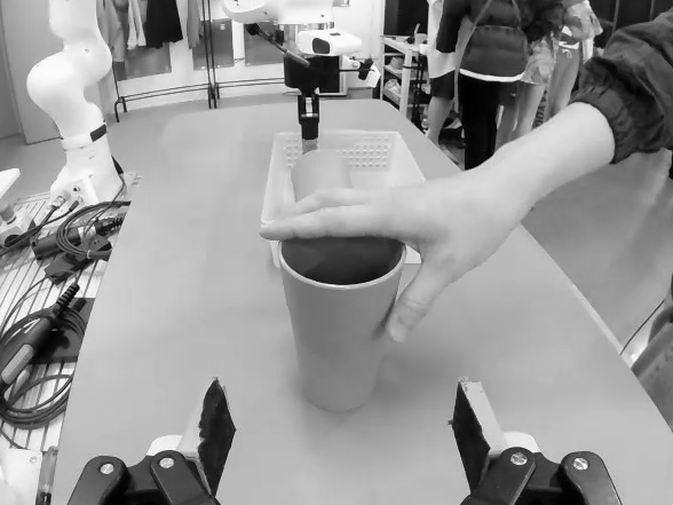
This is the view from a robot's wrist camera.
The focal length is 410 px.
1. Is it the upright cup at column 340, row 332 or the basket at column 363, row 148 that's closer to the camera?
the upright cup
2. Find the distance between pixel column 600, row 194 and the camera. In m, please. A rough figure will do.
about 2.5 metres
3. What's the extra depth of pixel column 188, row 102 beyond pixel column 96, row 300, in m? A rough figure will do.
about 3.4 metres
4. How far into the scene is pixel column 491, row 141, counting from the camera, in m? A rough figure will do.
about 2.0 metres
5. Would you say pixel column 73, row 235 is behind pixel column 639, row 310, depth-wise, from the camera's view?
no
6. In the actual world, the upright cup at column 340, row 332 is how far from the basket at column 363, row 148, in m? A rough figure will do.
about 0.5 metres
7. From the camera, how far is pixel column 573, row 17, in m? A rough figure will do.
about 1.6 metres
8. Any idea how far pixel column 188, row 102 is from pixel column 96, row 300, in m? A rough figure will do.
about 4.0 metres
